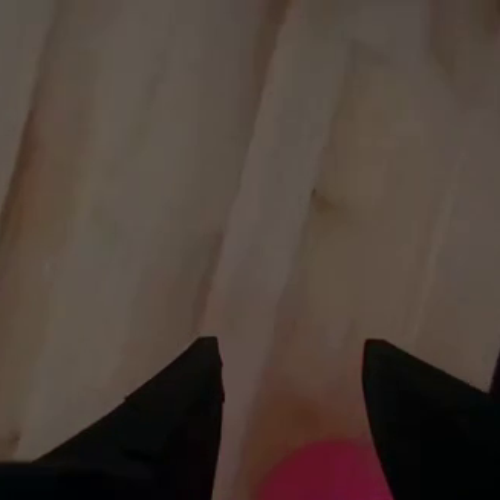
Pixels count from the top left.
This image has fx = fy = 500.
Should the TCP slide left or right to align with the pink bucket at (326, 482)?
right

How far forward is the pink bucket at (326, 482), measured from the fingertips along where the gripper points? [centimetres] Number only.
10

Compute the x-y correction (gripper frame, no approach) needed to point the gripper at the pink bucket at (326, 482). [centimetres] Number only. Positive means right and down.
3, 12

